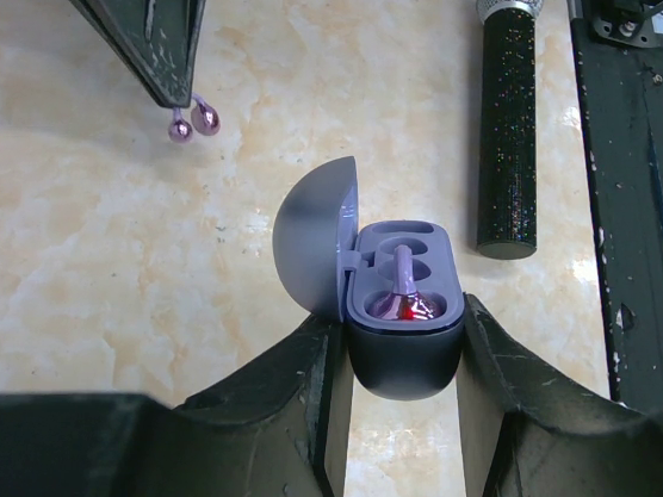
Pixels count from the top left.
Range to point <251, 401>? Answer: 7.6 cm
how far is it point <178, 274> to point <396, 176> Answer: 15.1 cm
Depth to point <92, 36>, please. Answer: 33.8 cm
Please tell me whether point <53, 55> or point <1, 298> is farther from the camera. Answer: point <53, 55>
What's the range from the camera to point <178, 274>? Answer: 30.3 cm
